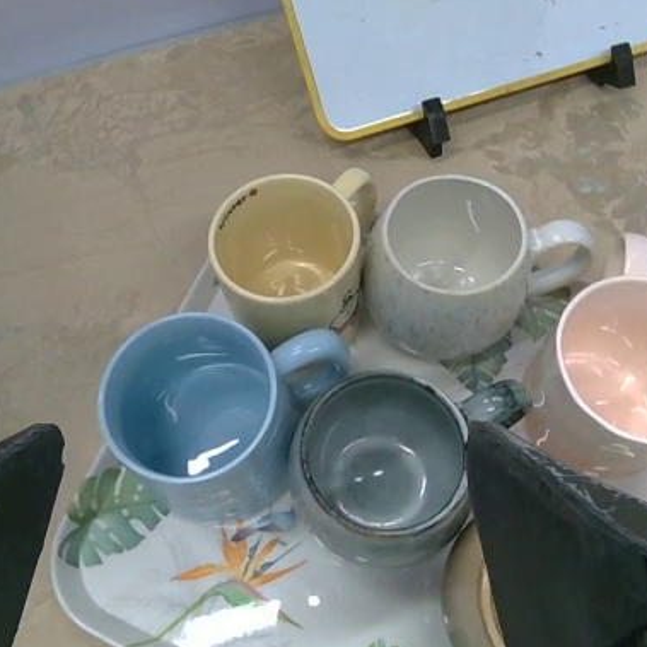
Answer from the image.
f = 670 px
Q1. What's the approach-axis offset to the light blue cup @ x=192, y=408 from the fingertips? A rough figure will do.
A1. 15 cm

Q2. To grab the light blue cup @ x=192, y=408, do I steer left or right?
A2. left

